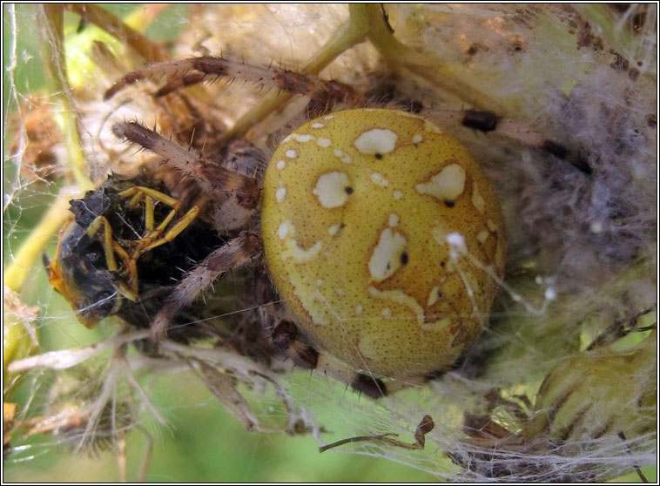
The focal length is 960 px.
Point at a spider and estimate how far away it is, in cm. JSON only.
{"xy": [348, 226], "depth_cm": 4.7}
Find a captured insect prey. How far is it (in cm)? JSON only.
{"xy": [135, 256], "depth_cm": 5.0}
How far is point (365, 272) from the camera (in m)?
0.047
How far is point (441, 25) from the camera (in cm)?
5.4
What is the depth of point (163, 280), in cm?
5.2
